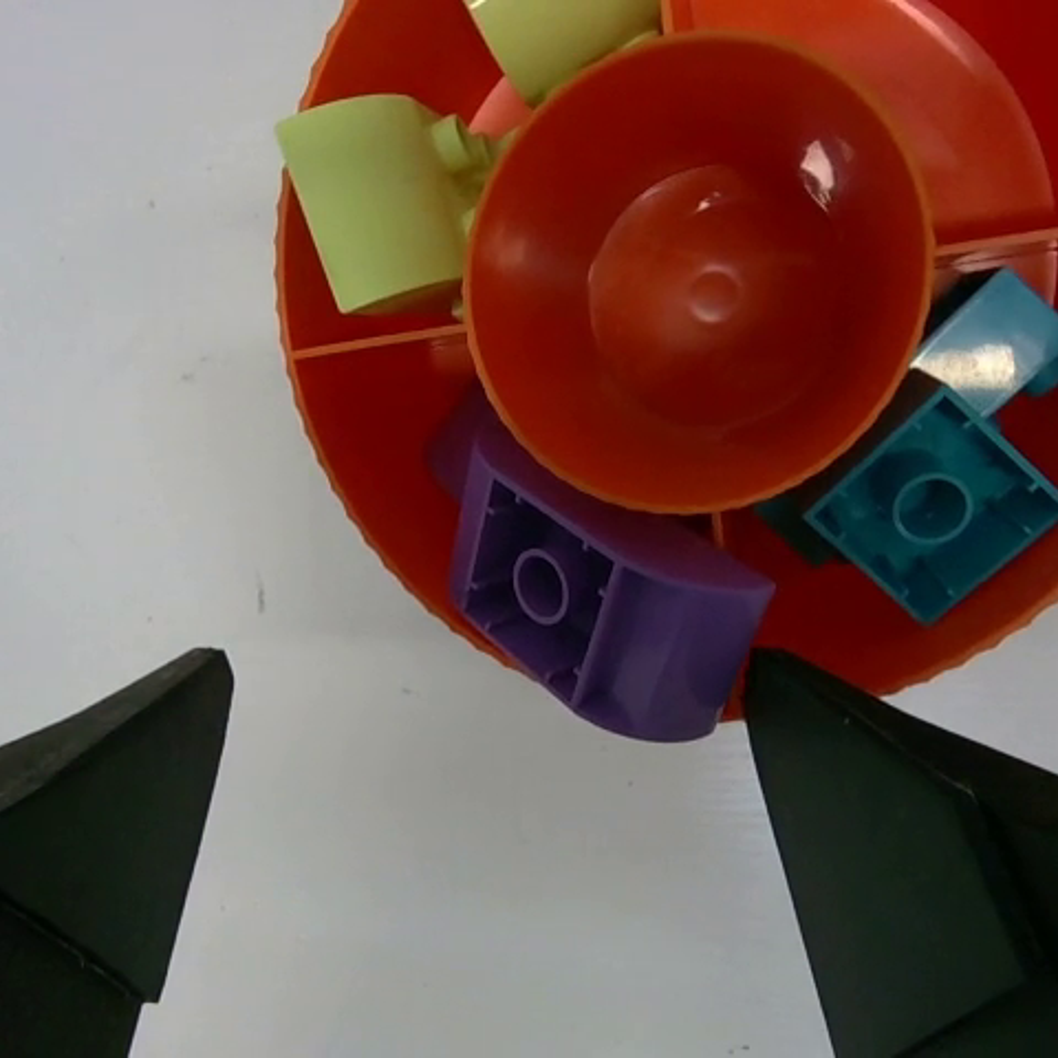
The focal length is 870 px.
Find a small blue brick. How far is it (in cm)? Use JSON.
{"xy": [933, 505], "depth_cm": 14.3}
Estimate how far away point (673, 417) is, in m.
0.169
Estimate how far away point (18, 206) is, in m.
0.276
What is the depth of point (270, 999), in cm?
32.7
